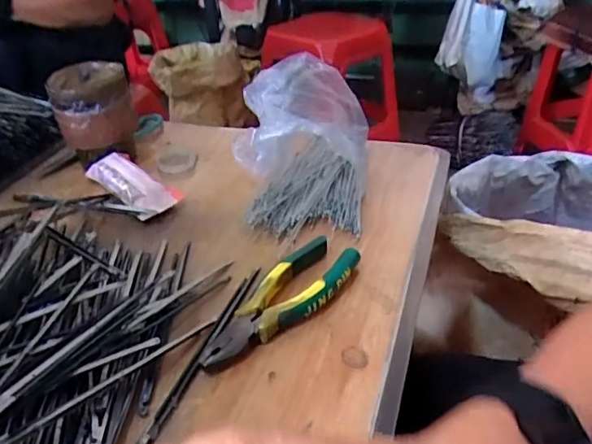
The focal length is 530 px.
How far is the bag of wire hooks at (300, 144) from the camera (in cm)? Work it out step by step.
Edges: (294, 54), (294, 236)
Physical span across the view ≈ 19.3 cm
Span in the image = 236 - 54 = 182 px
Distance from the camera = focal length · physical span / span in the image = 530 · 19.3 / 182 = 56.2 cm
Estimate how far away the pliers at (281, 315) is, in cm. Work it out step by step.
Edges: (201, 366), (357, 249)
Physical span across the view ≈ 15.1 cm
Span in the image = √((357 - 201)² + (366 - 249)²) = 195 px
Distance from the camera = focal length · physical span / span in the image = 530 · 15.1 / 195 = 41.0 cm
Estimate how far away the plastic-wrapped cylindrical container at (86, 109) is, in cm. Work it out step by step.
Edges: (80, 62), (106, 154)
Physical span across the view ≈ 11.1 cm
Span in the image = √((106 - 80)² + (154 - 62)²) = 96 px
Distance from the camera = focal length · physical span / span in the image = 530 · 11.1 / 96 = 61.3 cm
